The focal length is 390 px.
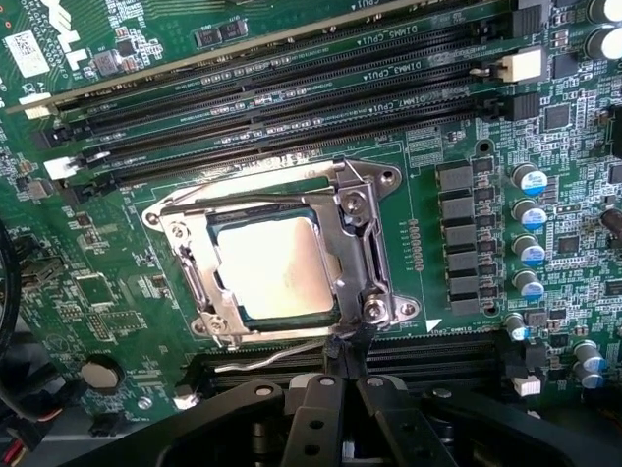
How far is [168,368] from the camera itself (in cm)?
19.5

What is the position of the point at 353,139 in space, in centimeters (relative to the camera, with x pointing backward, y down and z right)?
(-12.6, -3.1, 1.4)

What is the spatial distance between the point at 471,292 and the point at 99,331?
0.572 feet

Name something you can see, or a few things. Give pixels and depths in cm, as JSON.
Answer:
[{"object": "motherboard", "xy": [116, 282], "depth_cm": 17.5}, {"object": "thin retention lever", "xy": [283, 353], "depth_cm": 17.4}, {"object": "cpu", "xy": [277, 265], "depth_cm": 14.8}, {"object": "metal socket bracket", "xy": [367, 234], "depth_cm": 14.0}]

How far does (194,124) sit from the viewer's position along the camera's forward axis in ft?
0.441

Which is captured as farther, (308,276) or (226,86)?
(308,276)

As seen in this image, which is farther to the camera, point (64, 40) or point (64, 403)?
point (64, 403)

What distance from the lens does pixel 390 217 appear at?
141mm

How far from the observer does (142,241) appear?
0.533 feet

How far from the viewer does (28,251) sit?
0.168 meters

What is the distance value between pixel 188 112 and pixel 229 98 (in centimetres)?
1.6

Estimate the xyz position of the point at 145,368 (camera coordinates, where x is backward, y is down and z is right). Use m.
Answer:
(-0.198, 0.070, -0.085)

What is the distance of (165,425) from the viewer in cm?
8.2

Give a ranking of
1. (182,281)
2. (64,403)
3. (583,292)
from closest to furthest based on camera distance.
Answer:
(583,292) < (182,281) < (64,403)

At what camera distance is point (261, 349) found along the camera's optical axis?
0.180 metres

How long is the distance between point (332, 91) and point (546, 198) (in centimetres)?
8.0

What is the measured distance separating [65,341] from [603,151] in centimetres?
24.7

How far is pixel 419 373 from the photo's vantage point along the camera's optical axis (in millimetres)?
167
